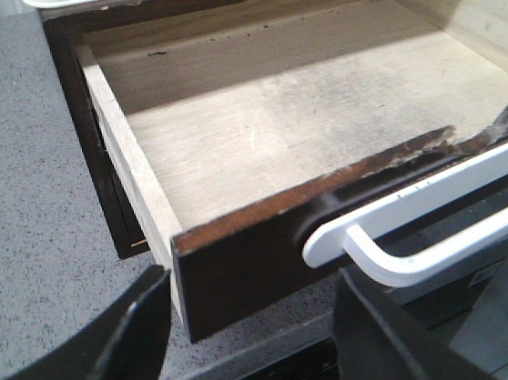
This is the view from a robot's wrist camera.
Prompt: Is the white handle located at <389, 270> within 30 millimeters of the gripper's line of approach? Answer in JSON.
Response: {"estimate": false}

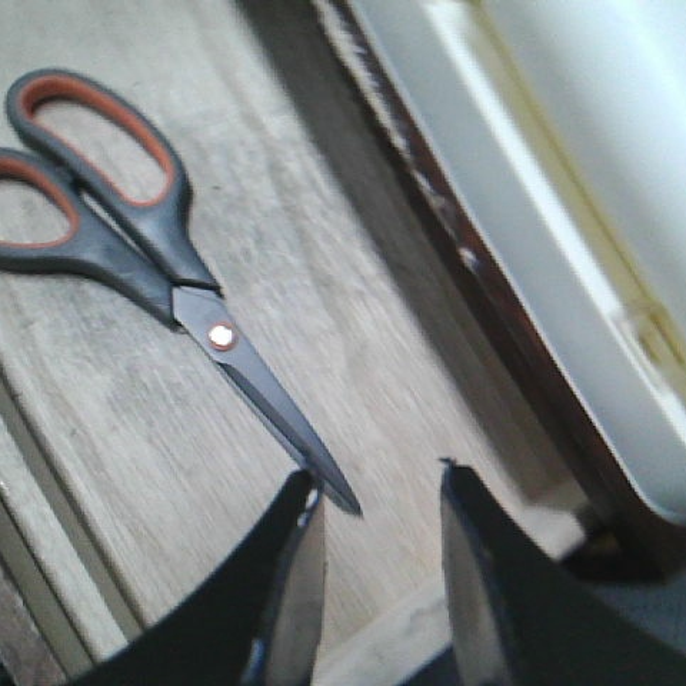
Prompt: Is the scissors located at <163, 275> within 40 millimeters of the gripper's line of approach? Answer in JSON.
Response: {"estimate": false}

